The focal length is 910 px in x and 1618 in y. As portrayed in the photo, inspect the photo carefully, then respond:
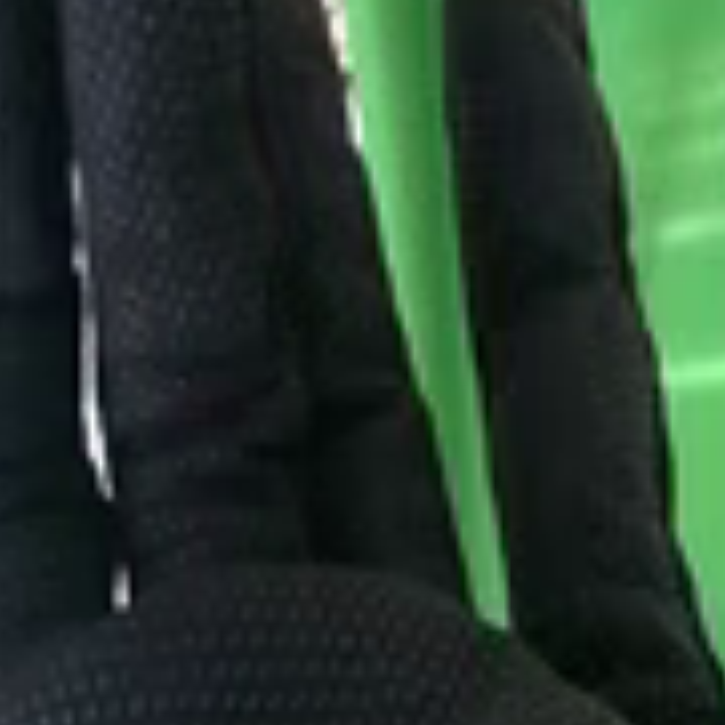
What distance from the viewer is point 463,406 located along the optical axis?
1.352 m

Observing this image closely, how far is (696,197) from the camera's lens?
1.187m

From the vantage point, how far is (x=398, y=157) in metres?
1.326

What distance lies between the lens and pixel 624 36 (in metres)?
1.182

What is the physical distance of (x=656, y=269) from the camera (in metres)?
1.231
